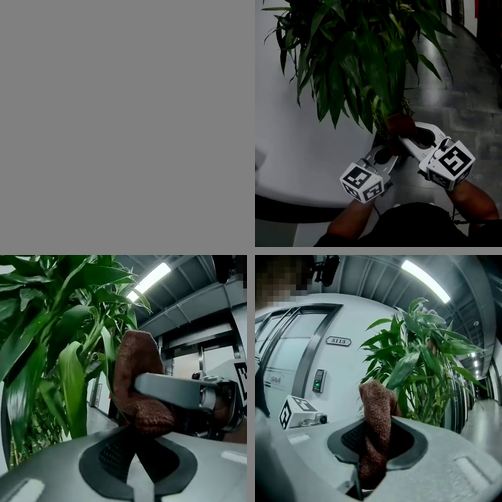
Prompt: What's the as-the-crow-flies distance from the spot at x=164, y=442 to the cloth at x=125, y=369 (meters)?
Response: That's roughly 0.079 m.

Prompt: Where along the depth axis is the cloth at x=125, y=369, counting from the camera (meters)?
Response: Depth: 0.107 m.

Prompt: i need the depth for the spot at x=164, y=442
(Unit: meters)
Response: Close to 0.064 m.

